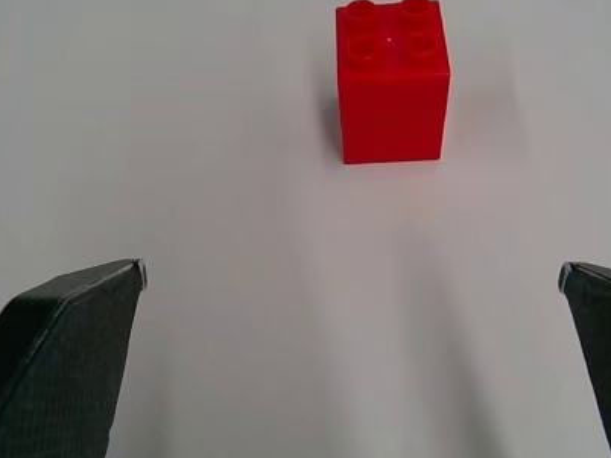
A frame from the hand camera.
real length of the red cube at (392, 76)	4.6 cm
